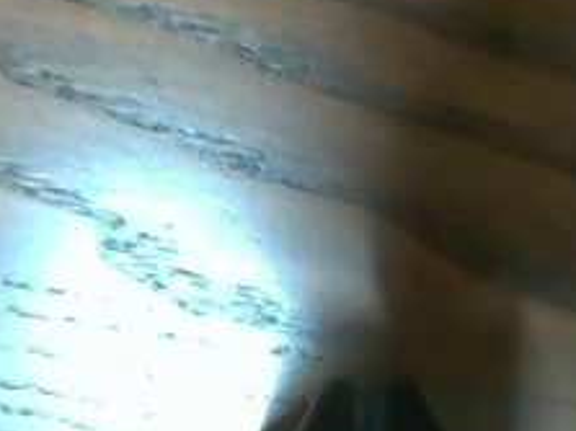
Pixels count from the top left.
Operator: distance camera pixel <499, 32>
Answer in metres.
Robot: 0.099
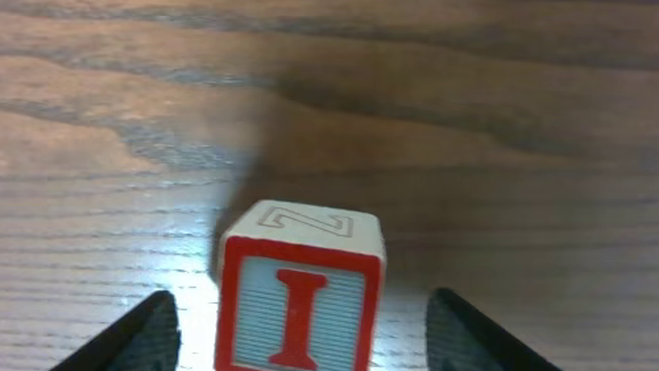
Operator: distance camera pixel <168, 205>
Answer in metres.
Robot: 0.109
